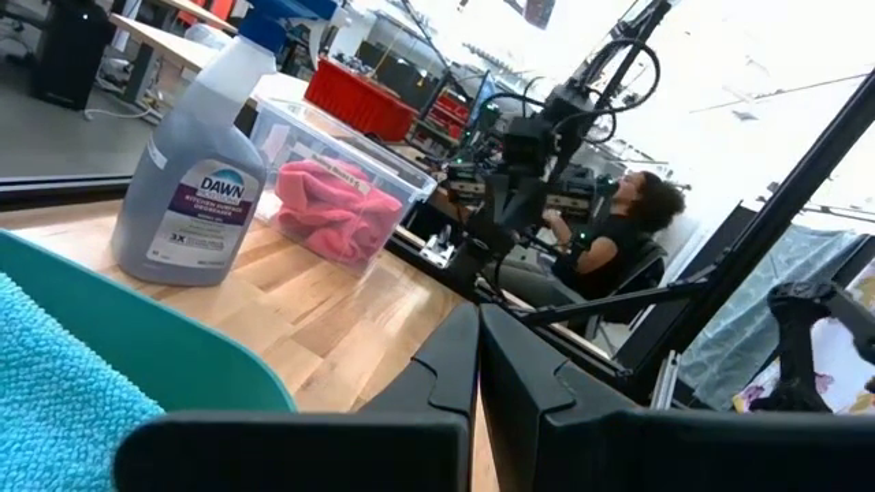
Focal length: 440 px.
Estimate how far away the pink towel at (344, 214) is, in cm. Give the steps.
True size ≈ 16.5 cm
Opposite edges: (278, 173), (385, 240)
Apparent size = √((385 − 278)² + (240 − 173)²) = 126 px
Distance from the camera = focal length × true size ÷ apparent size = 440 × 16.5 ÷ 126 = 57.6 cm
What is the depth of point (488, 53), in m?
5.513
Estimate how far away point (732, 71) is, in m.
4.942
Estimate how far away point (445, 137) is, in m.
3.327
